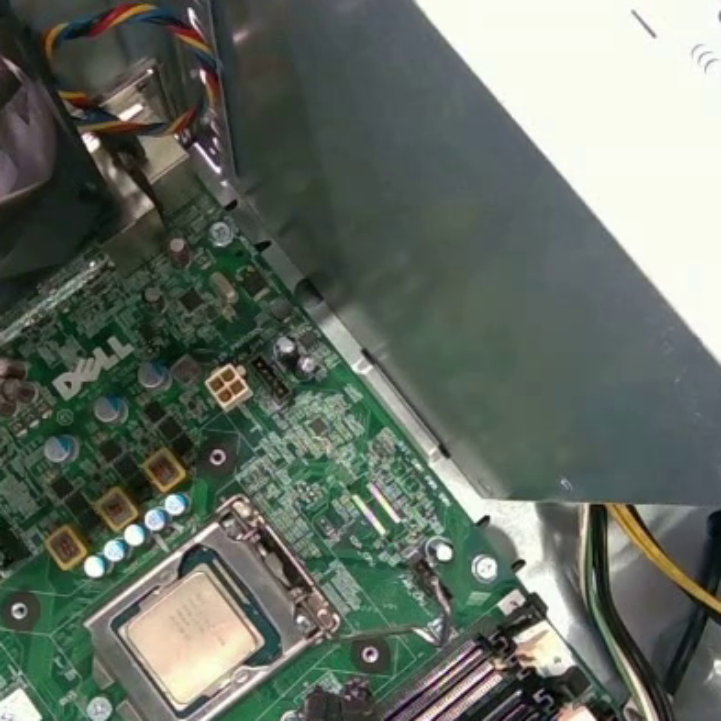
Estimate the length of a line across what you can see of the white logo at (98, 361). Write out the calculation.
Real size ≈ 2.4 cm
Edges: (60, 391), (121, 345)
Apparent size = √((121 − 60)² + (391 − 345)²) = 76 px
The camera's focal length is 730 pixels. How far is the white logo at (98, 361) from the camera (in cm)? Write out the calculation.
Distance from the camera = focal length × real size ÷ apparent size = 730 × 2.4 ÷ 76 = 23.1 cm
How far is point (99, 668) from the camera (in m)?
0.216
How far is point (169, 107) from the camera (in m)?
0.200
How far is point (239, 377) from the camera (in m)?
0.222
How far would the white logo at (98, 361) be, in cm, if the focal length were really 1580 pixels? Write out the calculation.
Distance from the camera = focal length × real size ÷ apparent size = 1580 × 2.4 ÷ 76 = 49.9 cm
